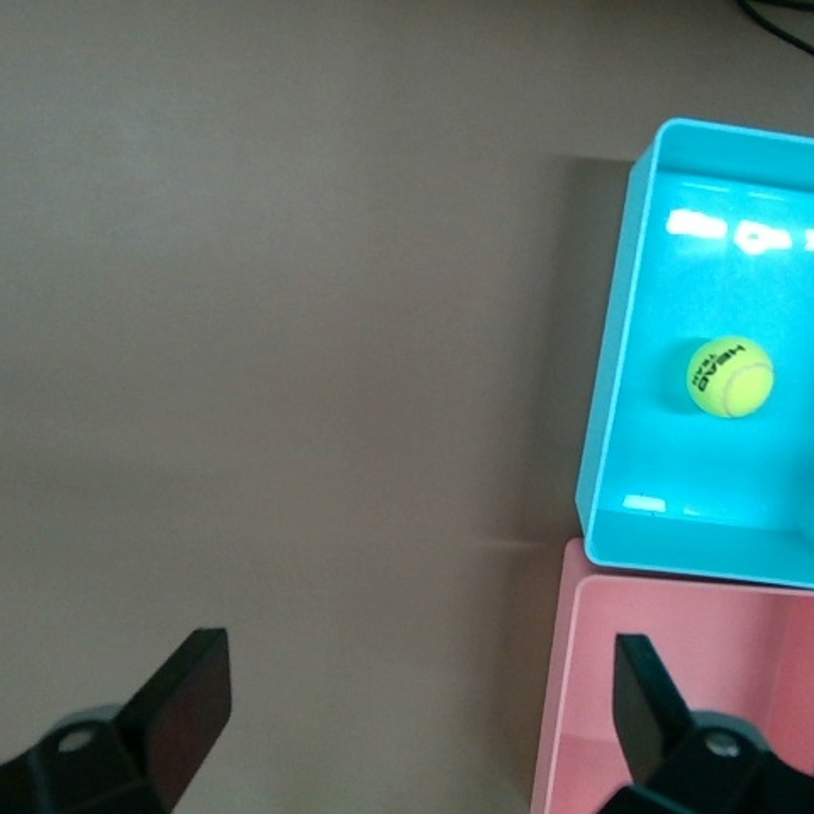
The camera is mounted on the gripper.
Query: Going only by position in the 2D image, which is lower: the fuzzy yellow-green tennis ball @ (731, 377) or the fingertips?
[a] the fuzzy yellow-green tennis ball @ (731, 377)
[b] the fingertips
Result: [b] the fingertips
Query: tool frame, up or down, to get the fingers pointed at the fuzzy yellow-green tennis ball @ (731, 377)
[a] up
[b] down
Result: [a] up
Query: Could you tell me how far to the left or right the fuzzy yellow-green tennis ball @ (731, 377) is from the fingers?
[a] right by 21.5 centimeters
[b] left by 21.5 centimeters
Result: [a] right by 21.5 centimeters
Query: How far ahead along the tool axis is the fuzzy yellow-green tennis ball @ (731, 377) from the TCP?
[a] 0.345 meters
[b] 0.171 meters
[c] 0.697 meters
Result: [a] 0.345 meters
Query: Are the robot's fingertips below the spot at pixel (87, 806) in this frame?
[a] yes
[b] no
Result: [b] no
